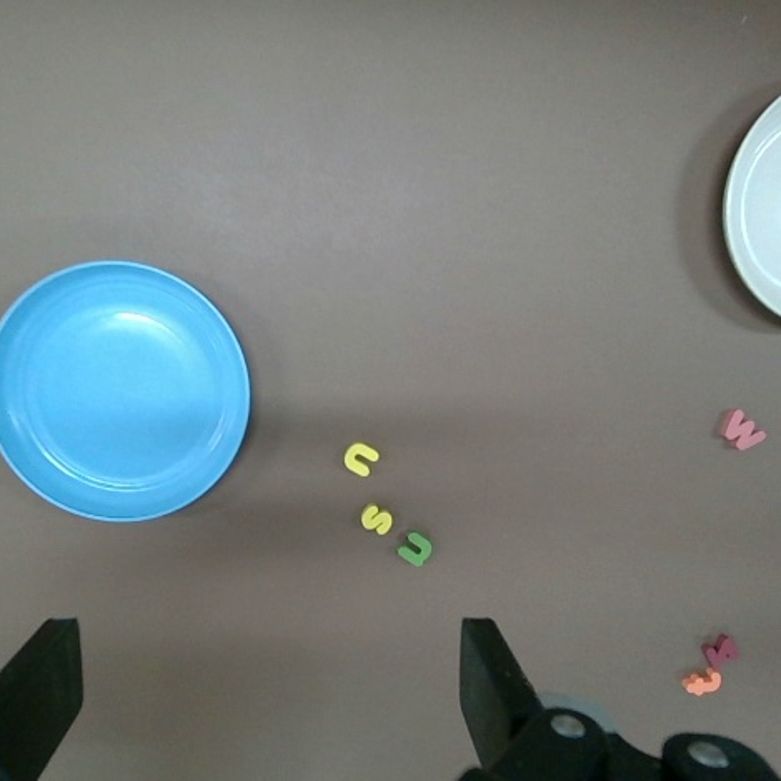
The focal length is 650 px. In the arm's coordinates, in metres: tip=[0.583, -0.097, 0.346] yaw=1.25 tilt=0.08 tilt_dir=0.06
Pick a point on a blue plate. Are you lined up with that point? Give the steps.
Blue plate: pixel (117, 373)
Where the gripper would land: (286, 393)
Offset right in the image ~ -0.130 m
Offset up in the image ~ 0.021 m
Image right, in the arm's axes = (cos(yaw), sin(yaw)) = (cos(1.25), sin(1.25)) = (0.315, 0.949)
Image up, in the arm's axes = (-sin(yaw), cos(yaw)) = (-0.949, 0.315)
Move = offset right * image right + offset up * image up = -0.130 * (0.315, 0.949) + 0.021 * (-0.949, 0.315) = (-0.061, -0.117) m
Goal = tip + move = (0.583, -0.097) + (-0.061, -0.117) = (0.522, -0.214) m
Length of the move = sqrt((-0.061)**2 + (-0.117)**2) = 0.132 m
Lined up (within 0.02 m)? 0.132 >= 0.02, so no
